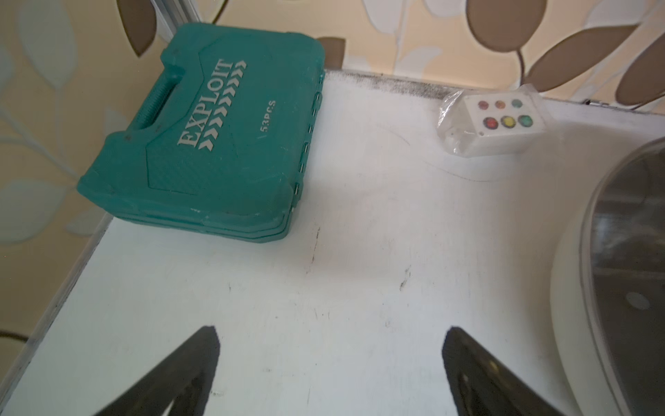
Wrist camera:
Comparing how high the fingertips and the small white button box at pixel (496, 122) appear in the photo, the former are lower.
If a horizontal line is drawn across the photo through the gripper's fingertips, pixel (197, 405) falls below it.
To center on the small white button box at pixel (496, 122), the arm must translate right.
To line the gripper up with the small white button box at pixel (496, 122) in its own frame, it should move 18.8 cm to the right and 4.9 cm up.
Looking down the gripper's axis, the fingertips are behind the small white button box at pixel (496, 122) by 21.4 cm.
